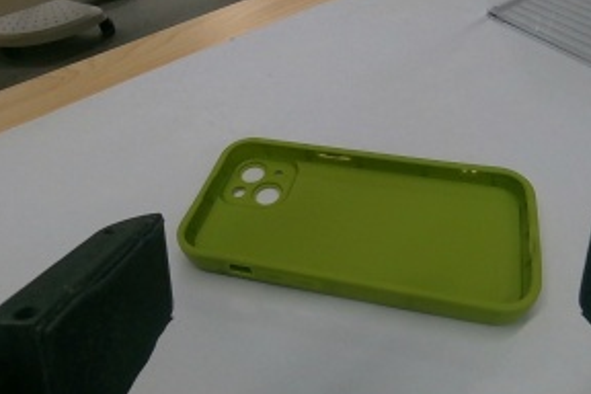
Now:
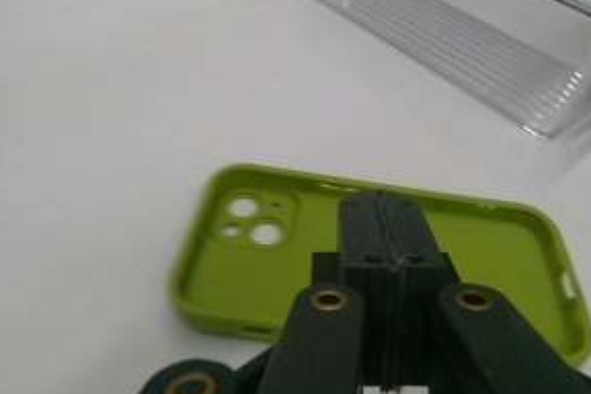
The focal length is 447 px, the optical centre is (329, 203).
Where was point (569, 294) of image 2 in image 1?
moved
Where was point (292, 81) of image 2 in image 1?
[539, 150]
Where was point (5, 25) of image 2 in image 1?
[219, 105]
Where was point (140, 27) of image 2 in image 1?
[349, 92]
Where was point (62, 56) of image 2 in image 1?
[284, 137]
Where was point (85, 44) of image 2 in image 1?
[301, 120]
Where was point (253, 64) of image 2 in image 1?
[487, 131]
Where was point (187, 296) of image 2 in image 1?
moved
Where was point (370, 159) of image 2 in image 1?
out of view
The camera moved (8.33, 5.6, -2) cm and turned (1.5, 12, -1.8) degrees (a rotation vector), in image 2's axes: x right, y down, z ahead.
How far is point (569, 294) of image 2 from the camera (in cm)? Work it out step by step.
Match in image 1: it moved, so can't triangulate
Depth by eye: about 18.0 cm
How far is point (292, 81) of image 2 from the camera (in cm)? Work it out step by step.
Match in image 1: (539, 150)
Lens distortion: small
Corrected for the turn = (539, 150) rotated by (-1.5, -12, 1.8) degrees = (434, 170)
Shift in x = 434 - 292 = 142 px
Pixels from centre = 434 - 329 = 105 px
Depth = (focal length * move right - pixels from centre * move ahead) / shift = (447 * 8.33 - 105 * (-2)) / 142 = (3723.51 - (-210)) / 142 = 3933.51 / 142 = 27.7 cm
